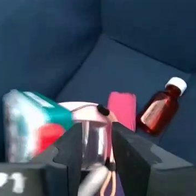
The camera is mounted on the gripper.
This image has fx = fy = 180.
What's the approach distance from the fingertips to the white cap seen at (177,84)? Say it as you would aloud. eighteen centimetres
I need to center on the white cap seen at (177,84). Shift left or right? right
